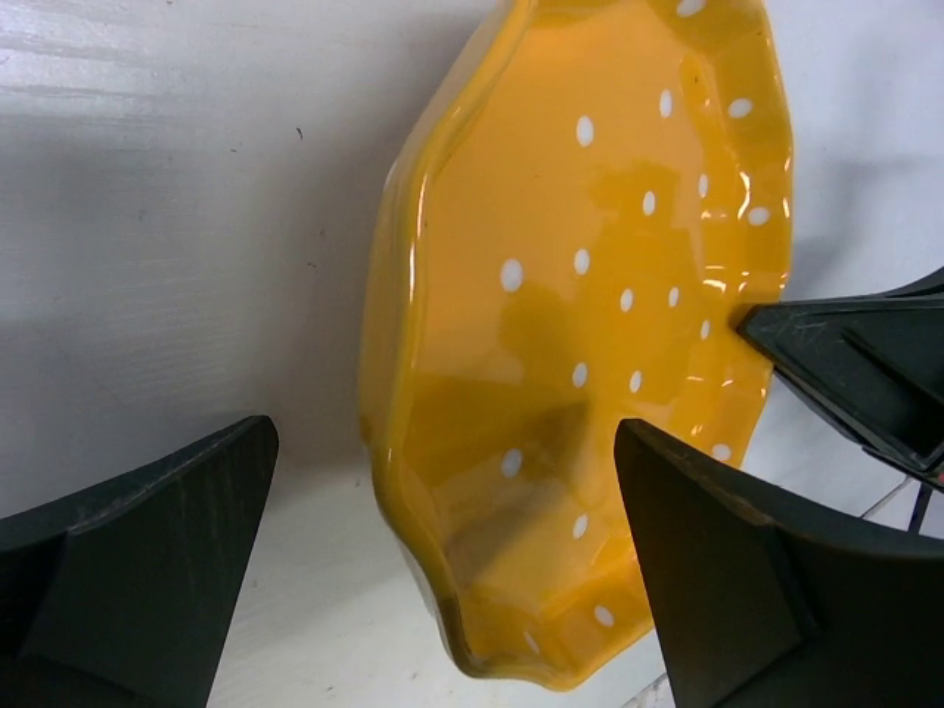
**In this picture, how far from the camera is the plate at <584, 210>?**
~18.0 centimeters.

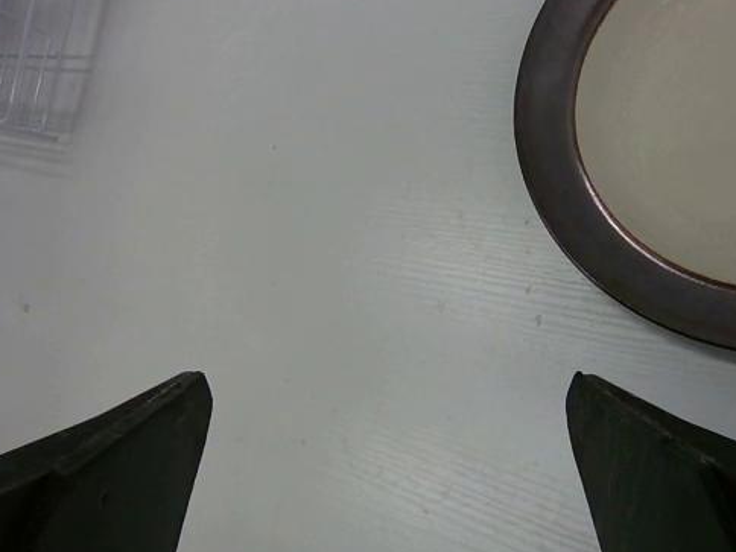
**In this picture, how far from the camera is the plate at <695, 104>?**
~27.4 centimeters.

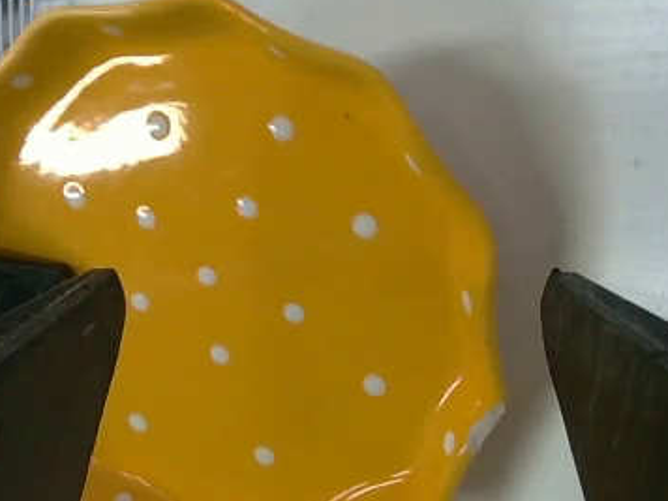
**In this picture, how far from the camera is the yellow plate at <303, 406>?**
~23.9 centimeters.

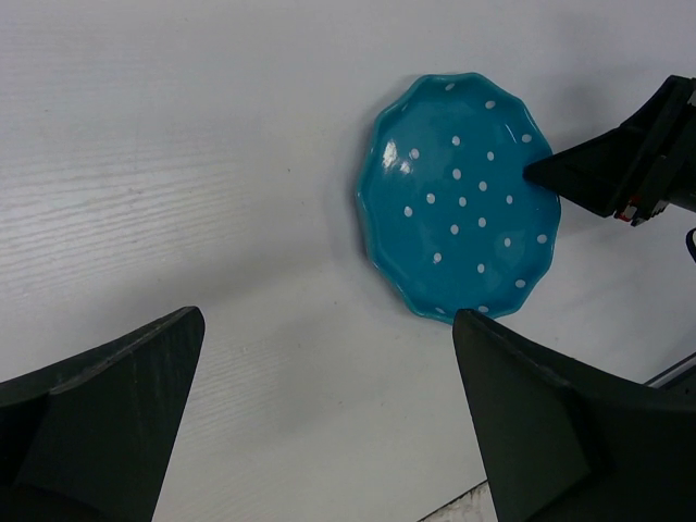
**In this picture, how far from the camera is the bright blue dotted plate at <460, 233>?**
~34.2 centimeters.

